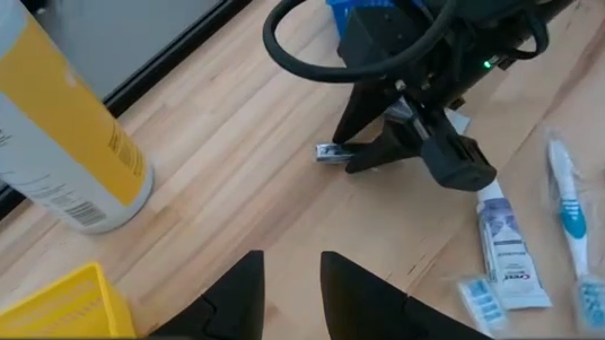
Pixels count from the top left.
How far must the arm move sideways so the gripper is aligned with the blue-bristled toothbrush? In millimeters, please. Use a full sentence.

Taken left-right from the claw, the blue-bristled toothbrush is located 214 mm right.

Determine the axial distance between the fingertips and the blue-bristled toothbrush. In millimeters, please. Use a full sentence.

The remaining forward travel before the fingers are even with the blue-bristled toothbrush is 110 mm.

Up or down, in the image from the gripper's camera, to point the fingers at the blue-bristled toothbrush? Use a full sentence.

Per the wrist feed, pointing the jaws at the blue-bristled toothbrush needs a move down.

